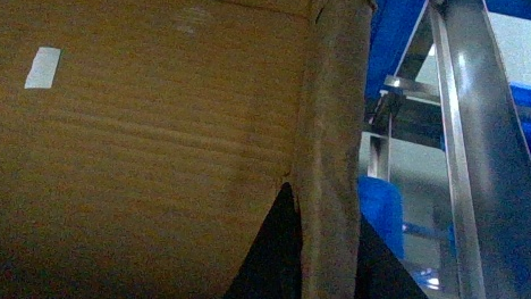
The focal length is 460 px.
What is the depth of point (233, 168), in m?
0.258
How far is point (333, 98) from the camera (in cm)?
7.5
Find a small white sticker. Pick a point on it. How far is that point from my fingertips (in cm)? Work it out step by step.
Where the fingertips would meet: pixel (312, 191), depth ≈ 10.1 cm
Small white sticker: pixel (41, 68), depth ≈ 28.8 cm
Forward = object depth − fingertip depth = 28.8 − 10.1 = 18.7 cm
Right of the fingertips ≈ -15.5 cm
Down from the fingertips ≈ -3.5 cm
Total distance = √(forward² + right² + down²) = √(18.7² + (-15.5)² + (-3.5)²) = 24.5 cm
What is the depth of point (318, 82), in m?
0.079
